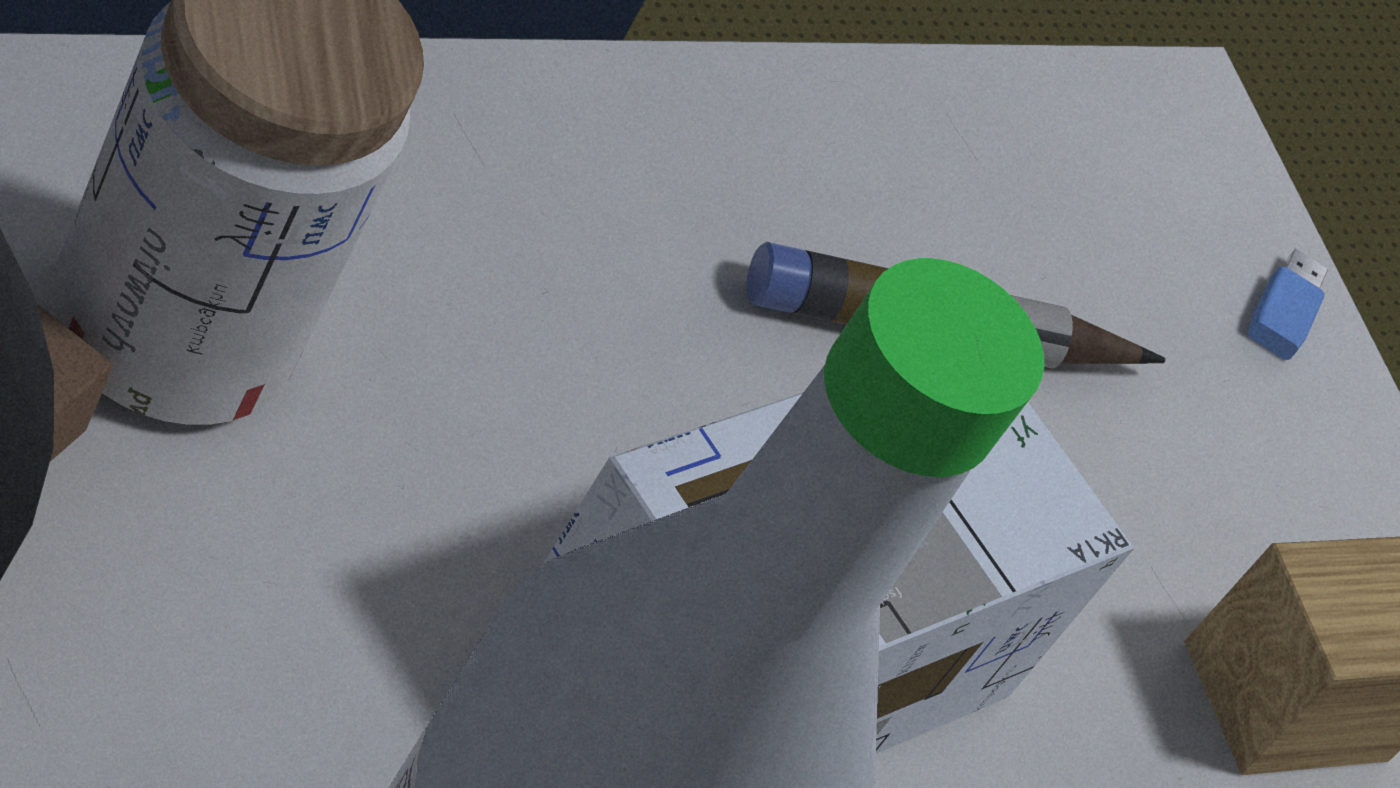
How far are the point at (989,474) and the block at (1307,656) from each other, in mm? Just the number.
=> 109
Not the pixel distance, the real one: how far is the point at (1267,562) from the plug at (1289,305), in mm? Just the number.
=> 143
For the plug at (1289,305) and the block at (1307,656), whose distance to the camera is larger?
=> plug
